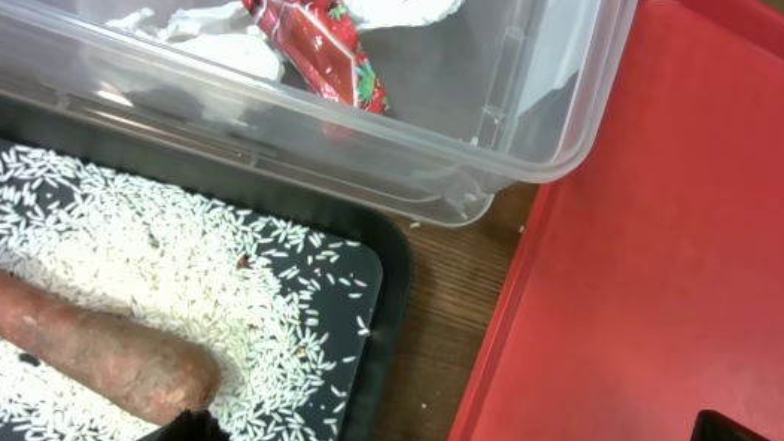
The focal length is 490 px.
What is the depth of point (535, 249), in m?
0.256
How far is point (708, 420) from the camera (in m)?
0.089
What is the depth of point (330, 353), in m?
0.231
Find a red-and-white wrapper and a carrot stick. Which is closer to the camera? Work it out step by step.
Red-and-white wrapper: pixel (321, 54), depth: about 21.4 cm
Carrot stick: pixel (102, 350), depth: about 18.4 cm
Comparison: 18.4 < 21.4
Closer to the camera: carrot stick
